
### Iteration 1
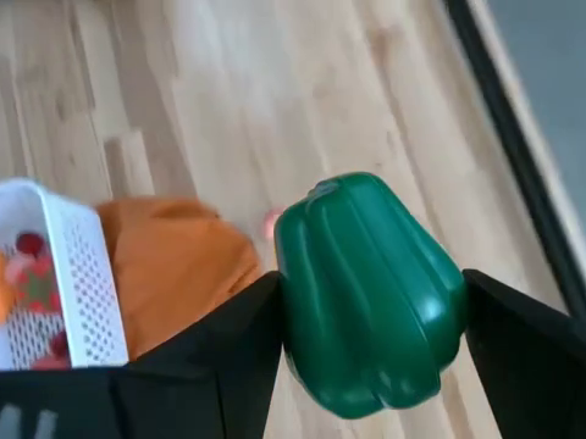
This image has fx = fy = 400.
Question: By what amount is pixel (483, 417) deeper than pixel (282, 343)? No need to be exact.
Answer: Roughly 0.25 m farther from the camera.

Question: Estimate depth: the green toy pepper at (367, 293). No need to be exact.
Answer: Maybe 0.08 m.

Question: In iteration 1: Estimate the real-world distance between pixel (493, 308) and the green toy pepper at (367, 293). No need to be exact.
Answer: I'd say 0.03 m.


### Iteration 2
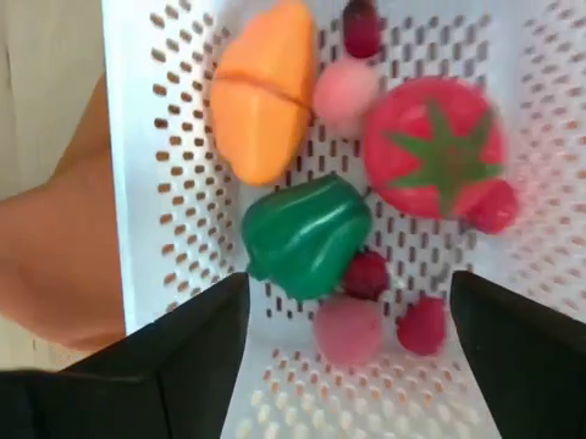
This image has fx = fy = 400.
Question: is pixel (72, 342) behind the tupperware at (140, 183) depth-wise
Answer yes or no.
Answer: Yes.

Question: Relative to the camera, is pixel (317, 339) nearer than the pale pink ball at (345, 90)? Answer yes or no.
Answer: No.

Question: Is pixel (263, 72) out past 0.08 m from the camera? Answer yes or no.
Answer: Yes.

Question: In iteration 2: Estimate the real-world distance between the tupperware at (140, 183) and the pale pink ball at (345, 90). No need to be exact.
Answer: It comes to 0.08 m.

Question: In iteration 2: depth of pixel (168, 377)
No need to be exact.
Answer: The depth is 0.06 m.

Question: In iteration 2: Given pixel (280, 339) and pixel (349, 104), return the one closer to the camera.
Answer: Pixel (349, 104), it seems.

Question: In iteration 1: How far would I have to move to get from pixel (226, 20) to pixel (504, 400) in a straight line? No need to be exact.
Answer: roughly 0.49 m

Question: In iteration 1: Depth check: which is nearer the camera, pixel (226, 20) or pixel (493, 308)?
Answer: Pixel (493, 308).

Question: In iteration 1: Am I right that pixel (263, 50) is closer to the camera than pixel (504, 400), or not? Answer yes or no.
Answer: No.

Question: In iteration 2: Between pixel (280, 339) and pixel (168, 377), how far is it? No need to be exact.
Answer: Around 0.15 m.

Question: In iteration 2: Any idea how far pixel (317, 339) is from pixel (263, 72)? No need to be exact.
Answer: Around 0.12 m, point to point.

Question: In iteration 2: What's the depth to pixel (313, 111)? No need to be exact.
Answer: That's 0.18 m.

